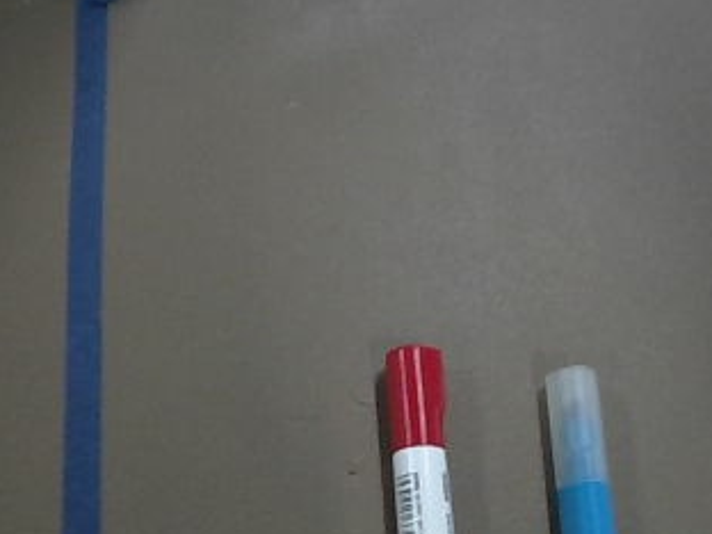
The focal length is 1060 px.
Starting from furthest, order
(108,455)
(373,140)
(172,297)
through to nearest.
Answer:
(373,140), (172,297), (108,455)

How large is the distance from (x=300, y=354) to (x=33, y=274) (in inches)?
3.25

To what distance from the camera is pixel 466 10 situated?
38.4 cm

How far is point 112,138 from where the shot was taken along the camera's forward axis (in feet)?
1.13

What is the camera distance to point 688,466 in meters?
0.31

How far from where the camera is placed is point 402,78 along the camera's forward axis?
367 millimetres

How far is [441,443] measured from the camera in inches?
11.72

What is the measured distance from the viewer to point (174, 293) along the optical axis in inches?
12.69

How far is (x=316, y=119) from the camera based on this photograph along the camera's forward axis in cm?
35.6

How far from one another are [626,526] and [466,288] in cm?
8.7

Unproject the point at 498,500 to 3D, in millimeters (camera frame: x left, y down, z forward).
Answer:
(-41, 68, 301)

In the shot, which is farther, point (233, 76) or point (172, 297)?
point (233, 76)

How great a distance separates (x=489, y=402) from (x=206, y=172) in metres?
0.12

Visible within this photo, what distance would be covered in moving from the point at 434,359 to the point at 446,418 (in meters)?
0.02

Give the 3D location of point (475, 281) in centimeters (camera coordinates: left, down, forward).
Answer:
(-3.8, 0.5, 33.4)

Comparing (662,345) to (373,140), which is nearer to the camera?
(662,345)

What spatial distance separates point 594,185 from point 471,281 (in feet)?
0.19

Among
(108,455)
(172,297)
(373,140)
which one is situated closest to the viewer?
(108,455)

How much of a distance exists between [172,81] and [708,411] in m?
0.20

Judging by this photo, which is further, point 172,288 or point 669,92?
point 669,92

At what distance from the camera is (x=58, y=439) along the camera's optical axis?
298mm

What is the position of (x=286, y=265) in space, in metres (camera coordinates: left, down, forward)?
(0.021, 0.000, 0.330)

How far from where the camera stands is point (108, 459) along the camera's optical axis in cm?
29.7
